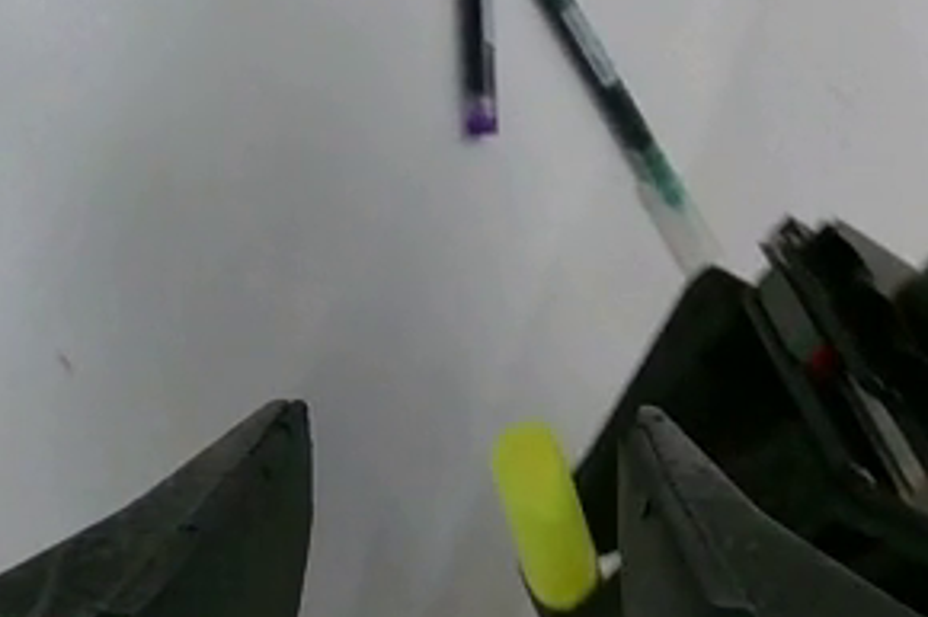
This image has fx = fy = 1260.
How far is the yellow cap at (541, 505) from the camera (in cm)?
27.1
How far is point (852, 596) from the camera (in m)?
0.090
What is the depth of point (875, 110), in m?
0.563
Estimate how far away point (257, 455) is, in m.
0.123
